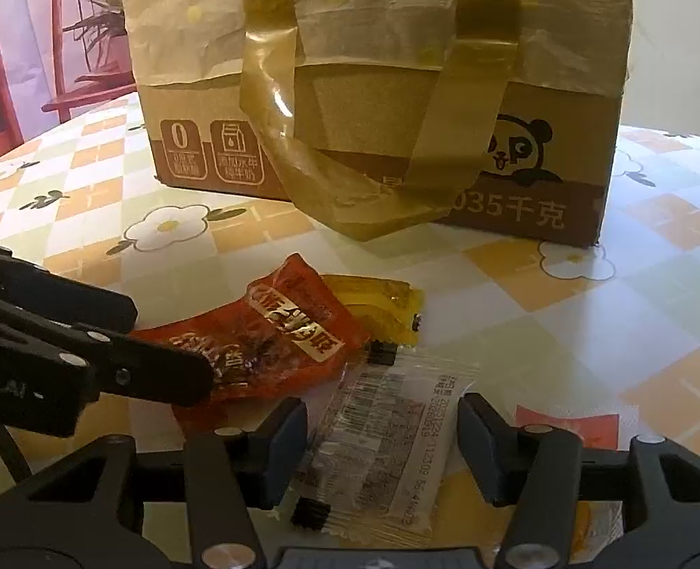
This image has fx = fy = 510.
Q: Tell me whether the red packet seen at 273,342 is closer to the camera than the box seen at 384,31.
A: Yep.
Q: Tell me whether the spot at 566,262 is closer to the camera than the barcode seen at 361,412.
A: Nope.
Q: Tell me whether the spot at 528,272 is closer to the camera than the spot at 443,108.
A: Nope.
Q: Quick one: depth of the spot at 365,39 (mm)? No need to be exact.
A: 223
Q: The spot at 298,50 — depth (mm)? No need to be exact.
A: 239
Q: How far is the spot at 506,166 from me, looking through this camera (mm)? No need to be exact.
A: 234
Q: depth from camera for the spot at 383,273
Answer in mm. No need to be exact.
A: 241
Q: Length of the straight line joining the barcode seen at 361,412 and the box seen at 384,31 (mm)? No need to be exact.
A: 169
